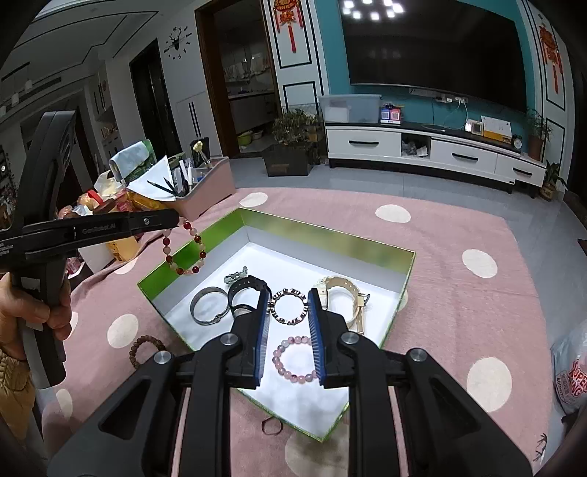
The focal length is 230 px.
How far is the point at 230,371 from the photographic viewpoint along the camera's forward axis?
6.6 centimetres

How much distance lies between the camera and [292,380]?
0.20 meters

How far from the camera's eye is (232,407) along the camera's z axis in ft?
0.58

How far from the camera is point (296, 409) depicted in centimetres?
17.1

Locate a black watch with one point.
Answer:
(244, 293)

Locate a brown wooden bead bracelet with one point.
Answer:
(145,348)

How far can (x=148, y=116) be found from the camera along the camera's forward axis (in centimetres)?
284.9

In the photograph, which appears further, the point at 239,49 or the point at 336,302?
the point at 239,49

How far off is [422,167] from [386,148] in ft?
1.11

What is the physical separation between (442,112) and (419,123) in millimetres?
253

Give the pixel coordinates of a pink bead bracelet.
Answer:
(295, 359)

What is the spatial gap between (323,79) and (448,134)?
3.777ft

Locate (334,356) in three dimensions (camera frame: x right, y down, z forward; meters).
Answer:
(0.016, 0.042, 0.072)

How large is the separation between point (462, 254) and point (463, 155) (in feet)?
5.08

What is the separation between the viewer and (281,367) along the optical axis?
0.21 m

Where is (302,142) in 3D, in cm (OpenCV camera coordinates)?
(10.2, -83.3, 184.0)

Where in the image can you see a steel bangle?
(208, 306)

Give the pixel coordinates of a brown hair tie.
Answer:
(272, 427)

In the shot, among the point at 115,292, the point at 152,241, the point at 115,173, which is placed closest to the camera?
the point at 115,292

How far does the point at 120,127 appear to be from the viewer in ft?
8.12

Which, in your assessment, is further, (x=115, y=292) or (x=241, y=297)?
(x=115, y=292)

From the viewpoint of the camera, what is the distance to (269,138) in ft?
10.86

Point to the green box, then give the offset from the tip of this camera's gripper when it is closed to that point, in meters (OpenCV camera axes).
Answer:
(330, 231), offset (0.048, -0.045, 0.145)
